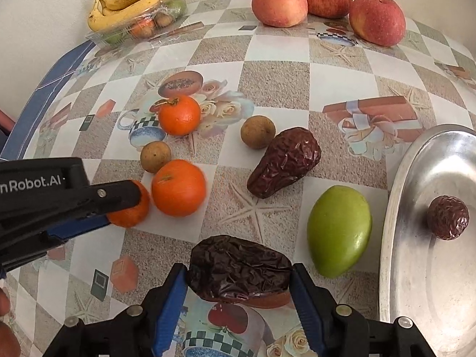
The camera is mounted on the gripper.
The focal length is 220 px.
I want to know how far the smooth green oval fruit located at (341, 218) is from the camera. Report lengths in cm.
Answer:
~10.9 cm.
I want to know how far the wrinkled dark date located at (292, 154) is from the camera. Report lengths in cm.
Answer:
~12.7 cm.
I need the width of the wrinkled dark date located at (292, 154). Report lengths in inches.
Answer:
~1.1 in.
